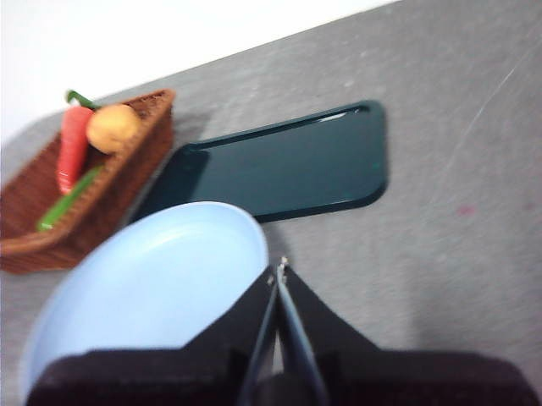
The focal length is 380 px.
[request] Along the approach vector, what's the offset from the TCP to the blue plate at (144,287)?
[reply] 17.3 cm
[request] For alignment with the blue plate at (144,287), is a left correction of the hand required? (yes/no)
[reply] Yes
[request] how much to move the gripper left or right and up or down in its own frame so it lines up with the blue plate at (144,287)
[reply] Left: 11.4 cm, then down: 11.4 cm
